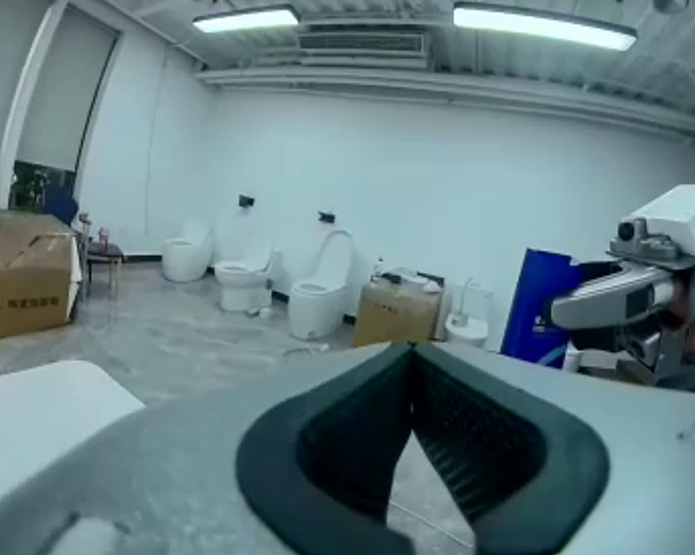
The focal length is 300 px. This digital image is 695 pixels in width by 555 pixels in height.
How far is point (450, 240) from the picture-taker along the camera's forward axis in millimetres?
2972

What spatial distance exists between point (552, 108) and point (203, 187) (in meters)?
4.38

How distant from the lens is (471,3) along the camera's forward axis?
4.154 ft

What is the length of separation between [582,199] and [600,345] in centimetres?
314.7

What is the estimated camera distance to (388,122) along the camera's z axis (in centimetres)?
303.3

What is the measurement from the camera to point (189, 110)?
3.64 meters

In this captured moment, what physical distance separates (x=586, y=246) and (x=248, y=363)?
10.449 ft

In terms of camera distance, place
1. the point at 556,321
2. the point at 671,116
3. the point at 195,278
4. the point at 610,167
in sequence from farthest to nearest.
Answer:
1. the point at 195,278
2. the point at 610,167
3. the point at 671,116
4. the point at 556,321

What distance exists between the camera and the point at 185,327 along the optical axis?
256.7 centimetres

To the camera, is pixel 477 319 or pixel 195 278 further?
pixel 195 278

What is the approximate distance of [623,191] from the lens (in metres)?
2.26

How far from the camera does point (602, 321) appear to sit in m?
0.17

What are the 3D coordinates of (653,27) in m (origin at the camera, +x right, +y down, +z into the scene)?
(2.131, -1.640, 1.009)

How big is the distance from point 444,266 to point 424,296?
2.258ft

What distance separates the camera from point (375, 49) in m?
2.27

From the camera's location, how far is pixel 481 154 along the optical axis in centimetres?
273.6

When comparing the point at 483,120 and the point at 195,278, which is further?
the point at 195,278

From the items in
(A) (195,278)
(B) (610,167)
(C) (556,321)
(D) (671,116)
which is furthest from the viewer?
(A) (195,278)

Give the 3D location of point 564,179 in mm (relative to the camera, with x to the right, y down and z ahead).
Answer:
(2158, -898, 2472)

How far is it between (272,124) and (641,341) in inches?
160.81

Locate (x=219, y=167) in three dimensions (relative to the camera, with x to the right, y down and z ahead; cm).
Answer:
(-176.9, -141.4, 389.8)

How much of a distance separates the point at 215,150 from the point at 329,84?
1851mm

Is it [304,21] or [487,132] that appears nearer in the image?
[304,21]
